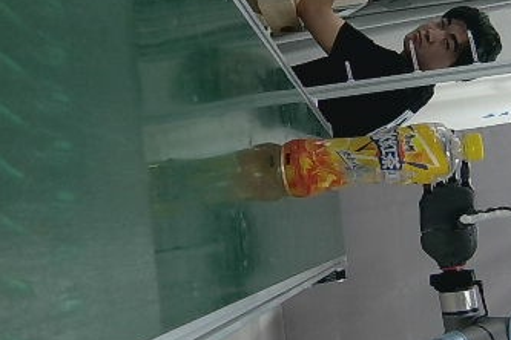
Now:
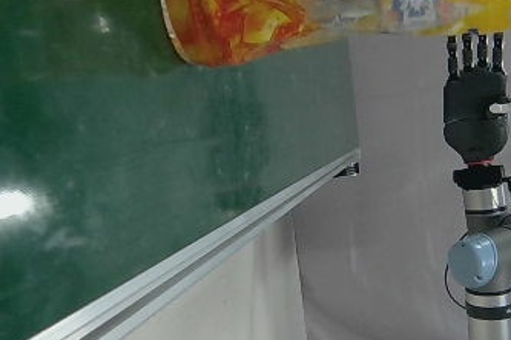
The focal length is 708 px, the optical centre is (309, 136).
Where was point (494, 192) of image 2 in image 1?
[467, 294]
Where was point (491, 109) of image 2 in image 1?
[461, 220]
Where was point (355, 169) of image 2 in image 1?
[341, 275]
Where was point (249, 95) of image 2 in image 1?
[267, 202]
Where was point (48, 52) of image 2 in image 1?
[180, 169]
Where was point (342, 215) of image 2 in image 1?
[330, 321]
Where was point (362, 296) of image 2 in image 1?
out of view
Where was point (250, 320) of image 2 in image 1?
out of view
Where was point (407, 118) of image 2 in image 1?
[388, 230]
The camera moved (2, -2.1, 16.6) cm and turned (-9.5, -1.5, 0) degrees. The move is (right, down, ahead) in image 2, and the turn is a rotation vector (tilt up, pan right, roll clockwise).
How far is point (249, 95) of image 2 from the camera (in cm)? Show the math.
Same point in image 1: (267, 202)
Lens distortion: small
Without the rotation = (267, 202) rotated by (9.5, 1.5, 0) degrees = (286, 84)
Parallax in x = 286 − 249 = 37 px
Pixels from centre = 286 − 309 = -23 px
Depth = (focal length × move right − pixels from centre × move ahead) ÷ parallax = (708 × 2 − (-23) × 16.6) ÷ 37 = (1416 − (-381.8)) ÷ 37 = 1797.8 ÷ 37 = 48.6 cm
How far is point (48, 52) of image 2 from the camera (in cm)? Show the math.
Same point in image 1: (180, 169)
Lens distortion: small
Without the rotation = (180, 169) rotated by (9.5, 1.5, 0) degrees = (198, 51)
Parallax in x = 198 − 48 = 150 px
Pixels from centre = 198 − 309 = -111 px
Depth = (focal length × move right − pixels from centre × move ahead) ÷ parallax = (708 × 2 − (-111) × 16.6) ÷ 150 = (1416 − (-1842.6)) ÷ 150 = 3258.6 ÷ 150 = 21.7 cm
